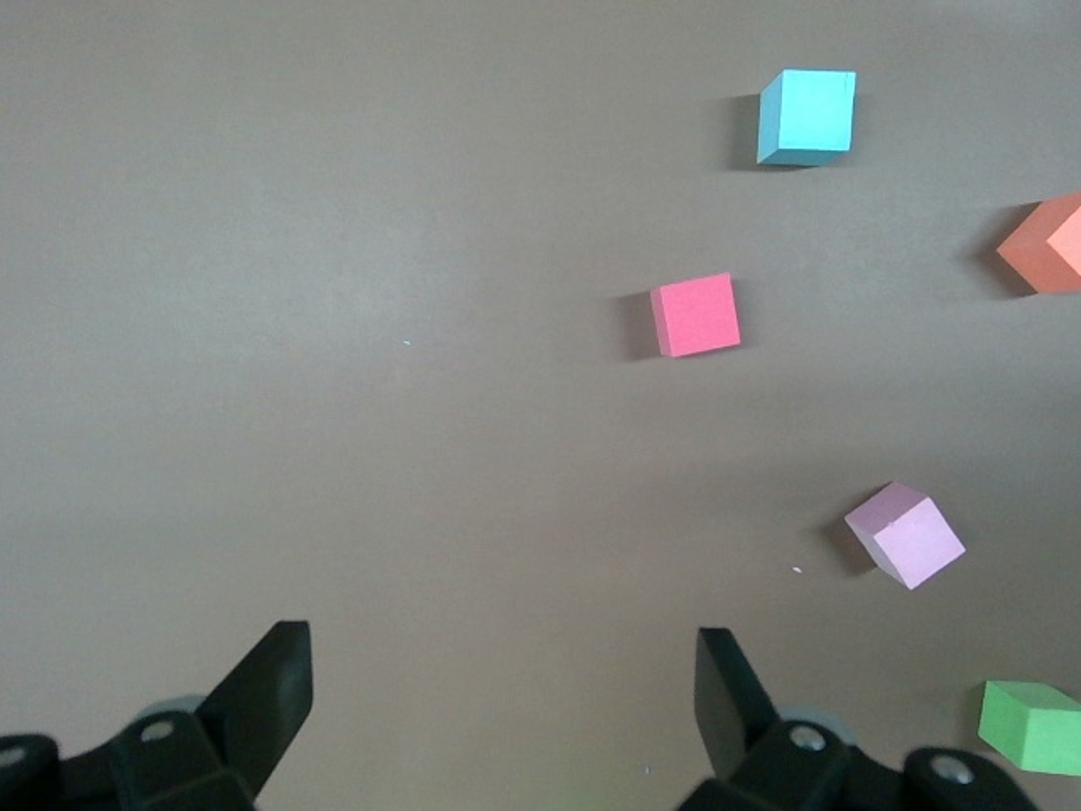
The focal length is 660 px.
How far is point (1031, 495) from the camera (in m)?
0.63
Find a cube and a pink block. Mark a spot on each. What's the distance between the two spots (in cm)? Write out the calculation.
Cube: pixel (804, 108), depth ≈ 52.7 cm
Pink block: pixel (693, 311), depth ≈ 54.8 cm
Difference in the image plane ≈ 18.3 cm
Depth difference = 54.8 - 52.7 = 2.1 cm
Straight-line distance = √(difference in the image plane² + depth difference²) = √(18.3² + 2.1²) = 18.4 cm
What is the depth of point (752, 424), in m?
0.62
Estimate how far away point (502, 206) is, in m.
0.59
